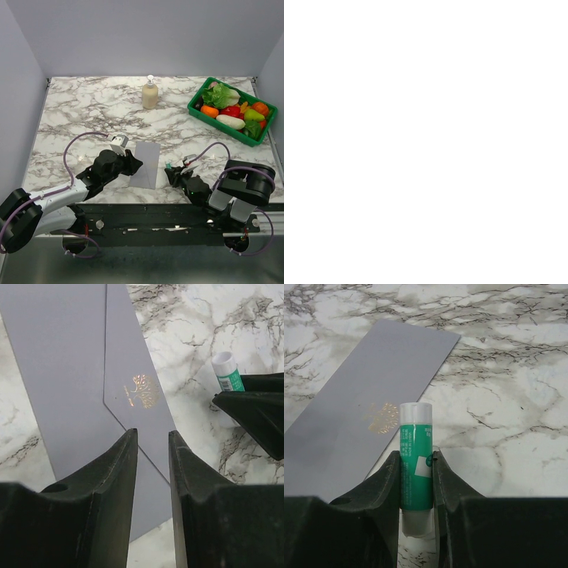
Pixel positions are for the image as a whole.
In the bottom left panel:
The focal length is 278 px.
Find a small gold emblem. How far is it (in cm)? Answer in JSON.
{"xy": [142, 391], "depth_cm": 24.6}
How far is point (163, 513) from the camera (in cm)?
23.3
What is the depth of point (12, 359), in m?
0.199
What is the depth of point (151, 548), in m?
0.222
